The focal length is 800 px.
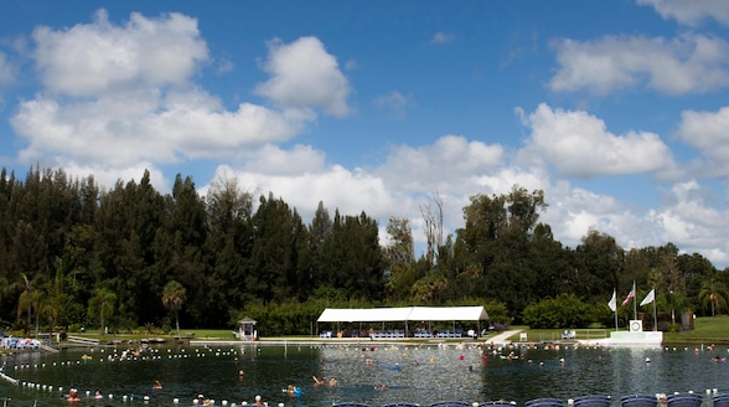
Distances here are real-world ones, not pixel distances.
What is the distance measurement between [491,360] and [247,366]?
16125mm

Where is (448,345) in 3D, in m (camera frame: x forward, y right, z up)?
(67.39, 7.12, -12.09)

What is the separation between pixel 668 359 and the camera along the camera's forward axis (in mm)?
50557

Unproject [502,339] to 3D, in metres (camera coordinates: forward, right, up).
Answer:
(71.58, 12.49, -12.29)

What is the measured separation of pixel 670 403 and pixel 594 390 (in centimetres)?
2332

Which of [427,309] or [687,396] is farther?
[427,309]

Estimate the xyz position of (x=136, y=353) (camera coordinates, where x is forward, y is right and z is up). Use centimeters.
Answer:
(5957, -1700, -1121)

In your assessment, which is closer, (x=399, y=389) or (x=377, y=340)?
(x=399, y=389)

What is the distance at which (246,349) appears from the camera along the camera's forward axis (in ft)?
225

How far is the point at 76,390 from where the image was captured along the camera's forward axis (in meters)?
35.9

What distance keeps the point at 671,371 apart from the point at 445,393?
14911mm

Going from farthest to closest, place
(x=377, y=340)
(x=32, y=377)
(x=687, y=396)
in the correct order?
(x=377, y=340)
(x=32, y=377)
(x=687, y=396)

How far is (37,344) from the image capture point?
67.8m

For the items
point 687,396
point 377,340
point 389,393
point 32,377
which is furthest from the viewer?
point 377,340

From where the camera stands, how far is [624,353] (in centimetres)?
5654

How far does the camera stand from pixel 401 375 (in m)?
44.6

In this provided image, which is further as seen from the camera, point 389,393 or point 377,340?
point 377,340

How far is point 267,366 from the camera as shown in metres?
50.6

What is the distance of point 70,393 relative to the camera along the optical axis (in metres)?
34.8

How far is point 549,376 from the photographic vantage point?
4126 cm

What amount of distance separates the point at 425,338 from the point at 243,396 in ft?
136

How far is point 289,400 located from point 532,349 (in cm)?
3288

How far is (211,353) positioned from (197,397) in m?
31.6
